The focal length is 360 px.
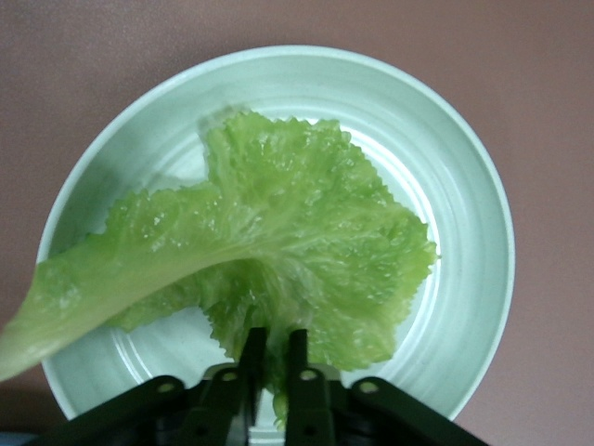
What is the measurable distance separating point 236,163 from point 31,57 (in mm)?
86

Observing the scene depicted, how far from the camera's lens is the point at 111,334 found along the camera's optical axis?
141 millimetres

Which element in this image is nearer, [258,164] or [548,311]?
[258,164]

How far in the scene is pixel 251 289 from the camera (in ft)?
0.46

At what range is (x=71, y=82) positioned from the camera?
0.14 meters

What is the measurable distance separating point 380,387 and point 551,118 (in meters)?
0.17

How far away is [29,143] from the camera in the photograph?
13.8cm

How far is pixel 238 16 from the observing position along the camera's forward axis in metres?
0.15

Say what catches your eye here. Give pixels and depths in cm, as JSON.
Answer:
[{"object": "mint plate", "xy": [464, 186], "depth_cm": 16.2}, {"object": "lettuce", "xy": [297, 251], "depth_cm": 13.6}]

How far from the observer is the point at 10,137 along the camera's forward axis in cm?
13.6

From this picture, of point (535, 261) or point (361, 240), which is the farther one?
point (535, 261)

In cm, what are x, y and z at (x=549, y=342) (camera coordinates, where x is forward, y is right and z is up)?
(22.2, 15.6, -7.2)

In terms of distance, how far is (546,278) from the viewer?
21.2cm

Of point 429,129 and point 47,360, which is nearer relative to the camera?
point 47,360

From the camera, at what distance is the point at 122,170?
0.13 meters

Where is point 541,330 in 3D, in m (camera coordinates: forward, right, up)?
(0.219, 0.148, -0.063)

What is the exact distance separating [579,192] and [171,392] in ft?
0.77

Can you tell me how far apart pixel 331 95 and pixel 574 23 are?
14.5 cm
